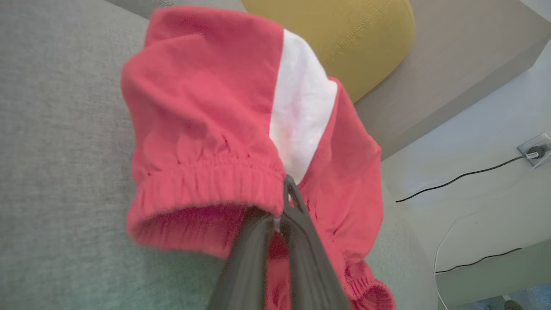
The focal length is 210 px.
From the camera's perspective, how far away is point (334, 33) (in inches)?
20.40

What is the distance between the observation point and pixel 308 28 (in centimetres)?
53.8

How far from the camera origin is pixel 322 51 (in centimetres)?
54.8

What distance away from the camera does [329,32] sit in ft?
1.71

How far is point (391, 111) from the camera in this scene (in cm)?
71.1
